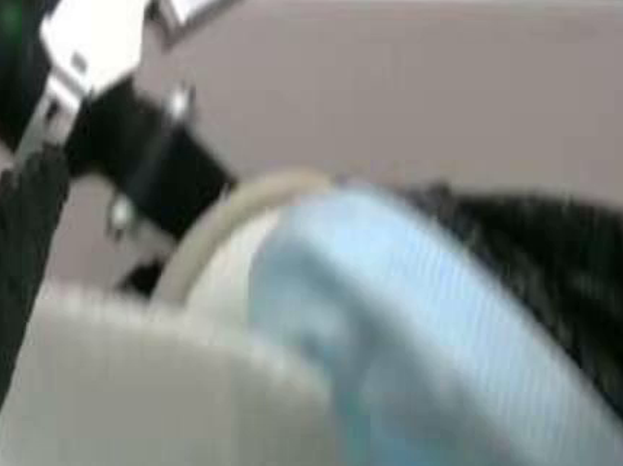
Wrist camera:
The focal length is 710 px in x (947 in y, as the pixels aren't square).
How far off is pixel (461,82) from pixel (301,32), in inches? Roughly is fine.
Roughly 7 inches.
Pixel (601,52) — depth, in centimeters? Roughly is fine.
Roughly 75 centimeters.
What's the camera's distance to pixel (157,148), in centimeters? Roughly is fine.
Roughly 25 centimeters.
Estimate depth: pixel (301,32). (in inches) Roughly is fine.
Roughly 28 inches.
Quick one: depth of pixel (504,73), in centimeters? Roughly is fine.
Roughly 75 centimeters.
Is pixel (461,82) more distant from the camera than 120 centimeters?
Nope.
